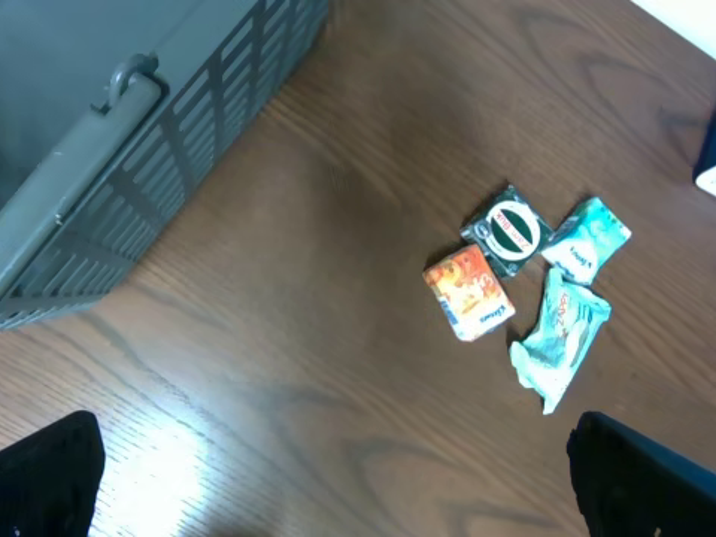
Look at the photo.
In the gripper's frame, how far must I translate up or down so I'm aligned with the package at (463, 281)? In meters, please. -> down 0.127
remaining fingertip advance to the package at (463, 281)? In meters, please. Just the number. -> 0.311
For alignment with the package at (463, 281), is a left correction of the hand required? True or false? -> False
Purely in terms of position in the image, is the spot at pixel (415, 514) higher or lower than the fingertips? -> Lower
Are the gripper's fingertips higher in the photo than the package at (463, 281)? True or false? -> False
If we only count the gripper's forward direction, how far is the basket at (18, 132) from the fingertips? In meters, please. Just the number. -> 0.328
